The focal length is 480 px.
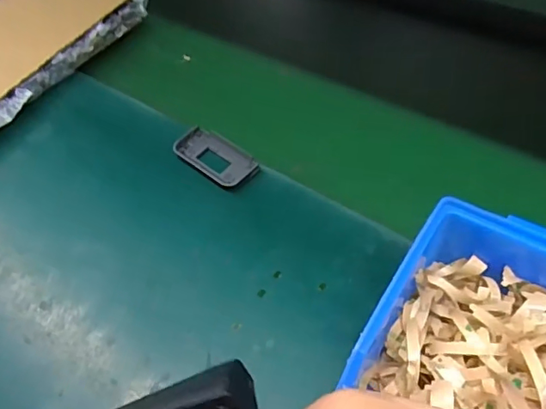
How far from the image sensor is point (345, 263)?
0.339 metres

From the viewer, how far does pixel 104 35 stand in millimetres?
505

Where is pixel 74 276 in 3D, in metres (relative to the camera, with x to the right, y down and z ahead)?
(-0.147, 0.053, 0.345)

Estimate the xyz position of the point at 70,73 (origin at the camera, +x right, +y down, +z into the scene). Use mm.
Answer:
(-209, -136, 483)

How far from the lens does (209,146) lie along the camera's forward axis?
0.411 metres

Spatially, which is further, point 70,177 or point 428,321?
point 70,177

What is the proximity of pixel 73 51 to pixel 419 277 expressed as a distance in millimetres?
401

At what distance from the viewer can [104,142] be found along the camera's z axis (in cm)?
42.7

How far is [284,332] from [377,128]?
26.5cm

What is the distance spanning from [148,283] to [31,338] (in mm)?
85

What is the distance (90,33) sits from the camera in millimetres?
488

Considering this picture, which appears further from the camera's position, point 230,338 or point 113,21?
point 113,21

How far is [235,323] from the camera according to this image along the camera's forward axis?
0.315 metres

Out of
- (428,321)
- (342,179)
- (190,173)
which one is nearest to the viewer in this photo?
(428,321)

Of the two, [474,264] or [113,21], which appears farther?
[113,21]

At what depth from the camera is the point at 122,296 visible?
333mm

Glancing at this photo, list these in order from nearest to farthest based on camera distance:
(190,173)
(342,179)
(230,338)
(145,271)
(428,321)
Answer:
(428,321) < (230,338) < (145,271) < (190,173) < (342,179)

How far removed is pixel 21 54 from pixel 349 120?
411 millimetres

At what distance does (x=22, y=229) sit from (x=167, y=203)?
11.7 centimetres

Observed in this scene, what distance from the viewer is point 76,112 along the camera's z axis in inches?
17.93

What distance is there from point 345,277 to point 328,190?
178 millimetres

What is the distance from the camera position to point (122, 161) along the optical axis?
16.28 inches

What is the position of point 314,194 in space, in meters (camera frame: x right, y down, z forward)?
(0.032, -0.008, 0.374)
